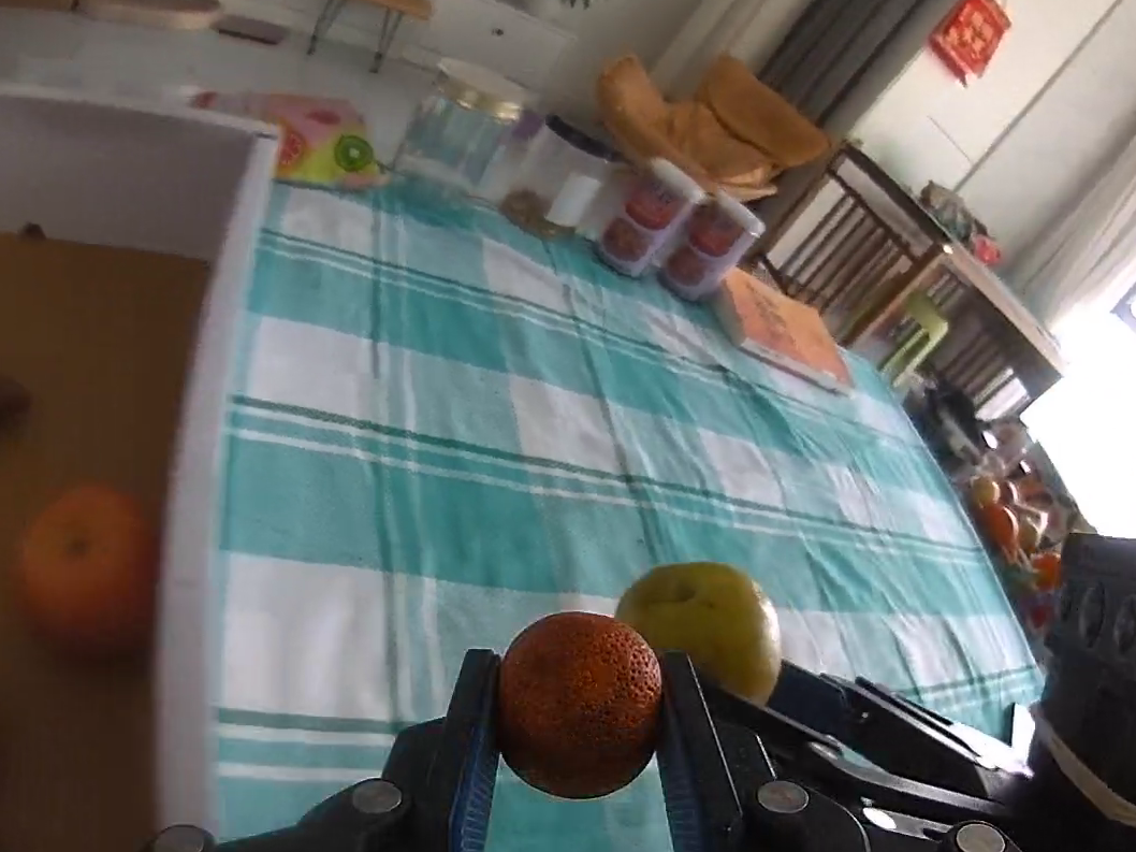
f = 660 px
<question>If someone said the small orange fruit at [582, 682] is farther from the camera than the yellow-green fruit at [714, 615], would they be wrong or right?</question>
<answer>Wrong</answer>
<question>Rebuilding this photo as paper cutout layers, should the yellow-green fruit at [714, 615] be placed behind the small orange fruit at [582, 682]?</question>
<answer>Yes</answer>
